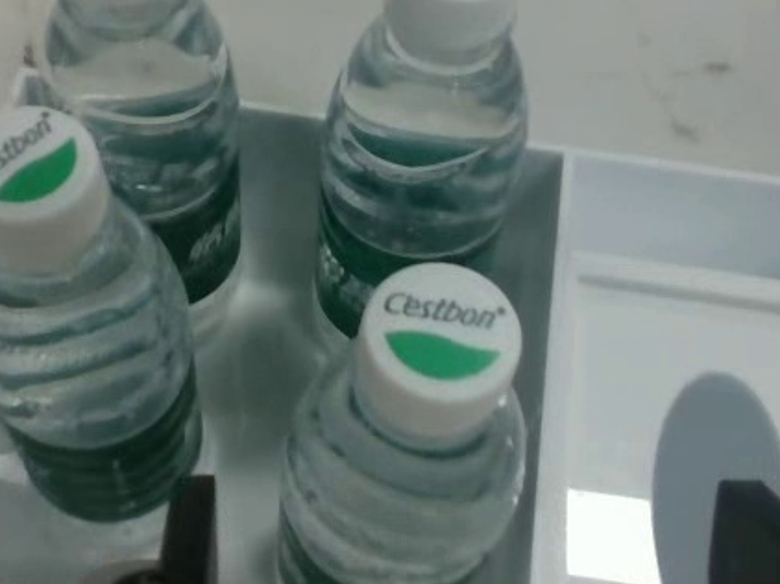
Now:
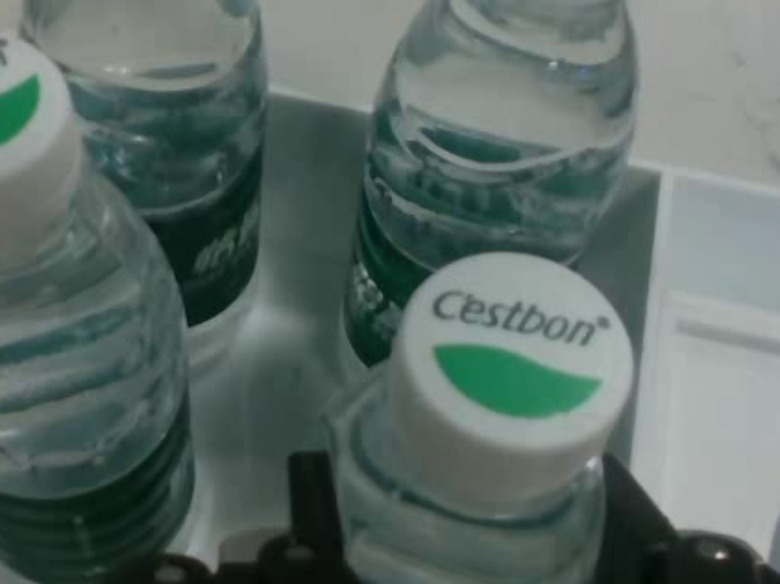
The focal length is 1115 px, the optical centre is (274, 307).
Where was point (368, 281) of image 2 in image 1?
[332, 259]
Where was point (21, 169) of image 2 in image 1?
[67, 207]
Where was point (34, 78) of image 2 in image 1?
[71, 140]
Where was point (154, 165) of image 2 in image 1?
[152, 180]
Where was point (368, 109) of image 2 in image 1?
[322, 116]
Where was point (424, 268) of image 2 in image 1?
[374, 249]
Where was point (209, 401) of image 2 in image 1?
[210, 364]
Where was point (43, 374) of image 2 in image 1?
[86, 351]
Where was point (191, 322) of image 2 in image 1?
[191, 301]
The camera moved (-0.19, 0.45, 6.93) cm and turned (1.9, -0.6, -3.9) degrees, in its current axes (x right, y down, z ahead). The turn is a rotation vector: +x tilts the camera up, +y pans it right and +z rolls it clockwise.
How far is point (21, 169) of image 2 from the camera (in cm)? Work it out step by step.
Same point in image 1: (67, 207)
Lens distortion: small
Without the rotation = (67, 207) rotated by (-1.9, 0.6, 3.9) degrees = (86, 231)
Disparity in x = 86 - 21 = 65 px
Pixels from centre = 86 - 274 = -188 px
Depth = (focal length * move right - pixels from centre * move ahead) / disparity = (1115 * (-0.19) - (-188) * 6.93) / 65 = (-211.85 - (-1302.84)) / 65 = 1090.99 / 65 = 16.8 cm
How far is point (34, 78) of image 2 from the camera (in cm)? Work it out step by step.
Same point in image 1: (71, 140)
Lens distortion: small
Without the rotation = (71, 140) rotated by (-1.9, 0.6, 3.9) degrees = (94, 165)
Disparity in y = 165 - 78 = 87 px
Pixels from centre = 165 - 307 = -142 px
Depth = (focal length * move down - pixels from centre * move ahead) / disparity = (1115 * 0.45 - (-142) * 6.93) / 87 = (501.75 - (-984.06)) / 87 = 1485.81 / 87 = 17.1 cm
